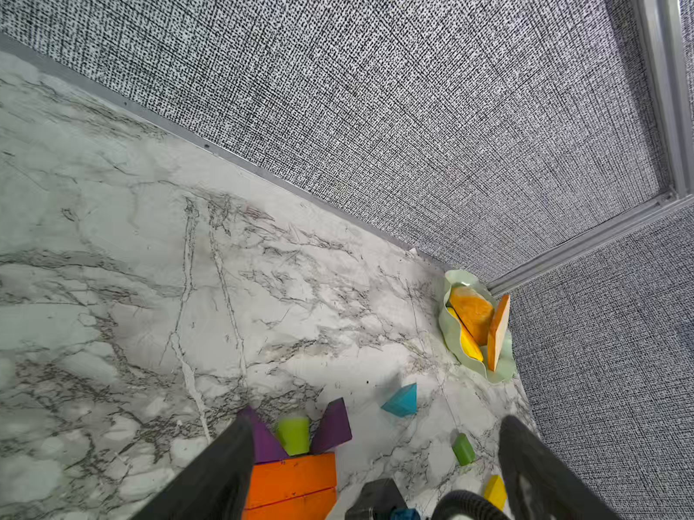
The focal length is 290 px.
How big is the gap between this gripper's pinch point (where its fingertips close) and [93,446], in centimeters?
23.1

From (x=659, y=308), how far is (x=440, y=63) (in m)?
0.64

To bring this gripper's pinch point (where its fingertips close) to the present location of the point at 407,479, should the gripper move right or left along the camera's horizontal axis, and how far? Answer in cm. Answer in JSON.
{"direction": "right", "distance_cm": 6.8}

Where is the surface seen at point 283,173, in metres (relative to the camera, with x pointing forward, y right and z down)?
(0.487, -0.100, -0.132)

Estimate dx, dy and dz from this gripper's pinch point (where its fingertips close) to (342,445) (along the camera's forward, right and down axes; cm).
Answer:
(23.1, -1.2, 14.3)

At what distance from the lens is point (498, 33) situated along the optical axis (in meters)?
0.35

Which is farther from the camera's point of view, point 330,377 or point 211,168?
point 211,168

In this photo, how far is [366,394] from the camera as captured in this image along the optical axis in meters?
0.38

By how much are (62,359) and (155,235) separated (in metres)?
0.12

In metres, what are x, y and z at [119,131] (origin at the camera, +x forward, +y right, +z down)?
(0.333, -0.240, -0.128)

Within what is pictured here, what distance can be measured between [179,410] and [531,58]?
55.2 centimetres

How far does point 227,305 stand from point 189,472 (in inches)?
10.13

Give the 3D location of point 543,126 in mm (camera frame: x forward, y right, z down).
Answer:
(453, 323, -205)

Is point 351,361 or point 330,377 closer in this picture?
point 330,377

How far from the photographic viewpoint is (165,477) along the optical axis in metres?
0.07

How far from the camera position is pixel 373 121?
1.428ft

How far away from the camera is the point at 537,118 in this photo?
44.2cm

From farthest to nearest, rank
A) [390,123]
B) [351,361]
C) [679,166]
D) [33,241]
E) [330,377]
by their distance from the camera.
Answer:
[679,166], [390,123], [351,361], [330,377], [33,241]

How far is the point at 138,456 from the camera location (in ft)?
0.74

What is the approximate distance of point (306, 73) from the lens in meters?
0.38

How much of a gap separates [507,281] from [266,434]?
0.77 meters

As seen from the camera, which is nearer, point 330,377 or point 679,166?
point 330,377

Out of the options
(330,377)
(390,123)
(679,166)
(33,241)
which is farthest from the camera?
(679,166)

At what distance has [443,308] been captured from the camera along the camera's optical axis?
495 mm

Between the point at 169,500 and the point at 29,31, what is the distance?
1.506 feet

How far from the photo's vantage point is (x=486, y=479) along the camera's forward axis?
17.42 inches

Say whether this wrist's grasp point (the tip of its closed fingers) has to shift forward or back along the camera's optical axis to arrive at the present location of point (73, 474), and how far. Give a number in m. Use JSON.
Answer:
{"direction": "forward", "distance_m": 0.111}
